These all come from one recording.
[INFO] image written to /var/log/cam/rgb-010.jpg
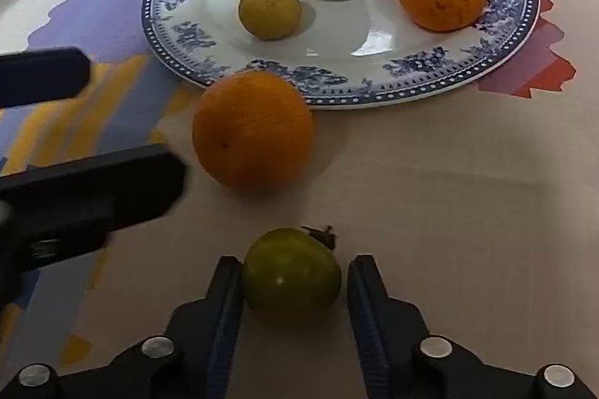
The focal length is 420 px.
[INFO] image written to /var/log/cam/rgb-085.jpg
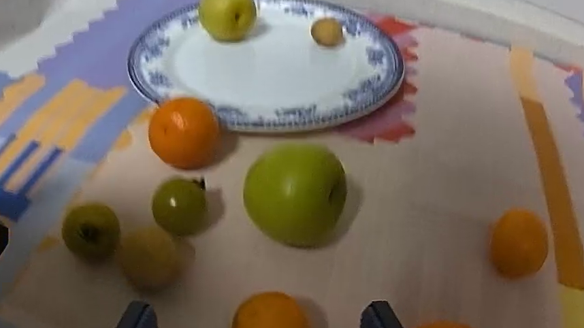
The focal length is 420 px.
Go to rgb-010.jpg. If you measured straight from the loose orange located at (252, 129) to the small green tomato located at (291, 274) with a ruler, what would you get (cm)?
About 4.5 centimeters
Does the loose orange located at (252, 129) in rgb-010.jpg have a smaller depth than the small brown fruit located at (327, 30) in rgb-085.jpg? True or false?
True
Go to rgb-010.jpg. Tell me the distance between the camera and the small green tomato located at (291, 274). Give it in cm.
About 10.7 centimeters
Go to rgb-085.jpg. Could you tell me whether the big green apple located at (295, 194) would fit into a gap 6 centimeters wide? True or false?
True
